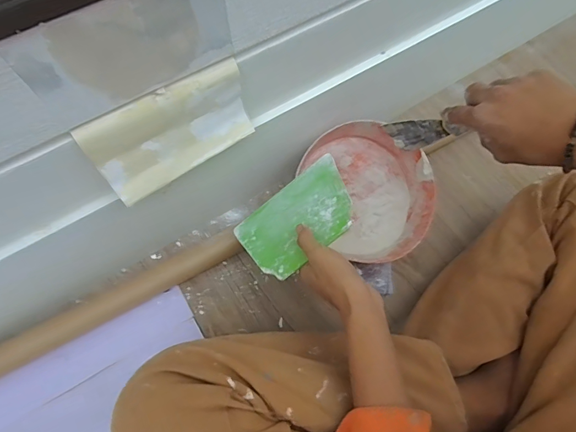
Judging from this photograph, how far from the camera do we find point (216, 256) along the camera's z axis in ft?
2.01

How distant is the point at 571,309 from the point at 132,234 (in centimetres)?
60.6

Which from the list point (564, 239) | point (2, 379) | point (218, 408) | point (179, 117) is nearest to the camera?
point (218, 408)

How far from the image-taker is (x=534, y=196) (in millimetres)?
510

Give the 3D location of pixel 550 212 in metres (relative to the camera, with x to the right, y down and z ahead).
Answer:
(0.333, -0.004, 0.481)

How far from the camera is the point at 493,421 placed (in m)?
0.45

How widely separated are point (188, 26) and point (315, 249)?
25.1 centimetres

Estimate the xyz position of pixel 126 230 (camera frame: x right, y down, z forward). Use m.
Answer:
(-0.252, 0.023, 0.612)

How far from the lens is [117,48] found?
1.037ft

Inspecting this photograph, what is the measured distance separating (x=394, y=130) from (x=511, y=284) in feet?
0.81

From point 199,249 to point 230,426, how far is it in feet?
1.05

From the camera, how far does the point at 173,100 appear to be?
1.283 ft

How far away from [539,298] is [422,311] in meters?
0.14

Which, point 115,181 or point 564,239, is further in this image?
point 564,239

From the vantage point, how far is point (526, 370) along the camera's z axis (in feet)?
1.47

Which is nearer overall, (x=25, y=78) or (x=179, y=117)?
(x=25, y=78)

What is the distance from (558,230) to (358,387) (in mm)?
324

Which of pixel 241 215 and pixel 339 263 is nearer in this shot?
pixel 339 263

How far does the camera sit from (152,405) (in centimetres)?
32.8

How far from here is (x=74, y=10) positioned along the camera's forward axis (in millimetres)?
274

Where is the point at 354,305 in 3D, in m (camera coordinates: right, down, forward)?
(0.069, 0.093, 0.398)

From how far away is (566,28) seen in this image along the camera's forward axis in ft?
2.58

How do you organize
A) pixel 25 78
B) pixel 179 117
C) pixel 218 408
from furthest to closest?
pixel 179 117
pixel 218 408
pixel 25 78
